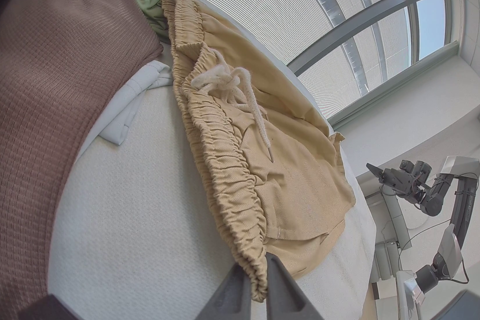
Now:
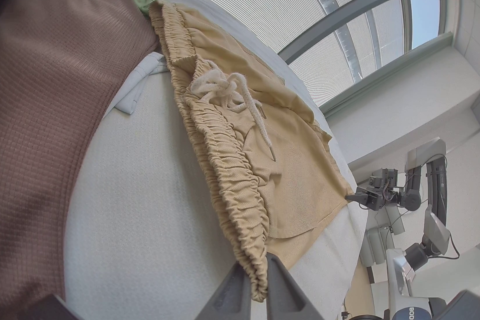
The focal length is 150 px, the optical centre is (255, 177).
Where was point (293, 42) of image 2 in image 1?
[301, 55]
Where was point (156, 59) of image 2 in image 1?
[157, 70]
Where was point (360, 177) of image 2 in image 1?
[368, 190]
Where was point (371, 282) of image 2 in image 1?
[376, 298]
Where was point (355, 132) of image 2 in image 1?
[362, 145]
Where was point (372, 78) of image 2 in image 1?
[379, 91]
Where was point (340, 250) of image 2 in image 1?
[354, 279]
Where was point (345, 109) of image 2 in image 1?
[351, 122]
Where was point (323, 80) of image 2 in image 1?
[330, 93]
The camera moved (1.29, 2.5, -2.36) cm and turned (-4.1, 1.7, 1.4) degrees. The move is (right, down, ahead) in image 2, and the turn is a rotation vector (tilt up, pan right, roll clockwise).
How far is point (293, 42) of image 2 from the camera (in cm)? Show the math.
In image 1: (301, 55)
Lens distortion: too large to triangulate
Estimated depth: about 109.5 cm
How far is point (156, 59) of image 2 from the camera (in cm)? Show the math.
In image 1: (157, 70)
Lens distortion: too large to triangulate
Estimated depth: about 10.2 cm
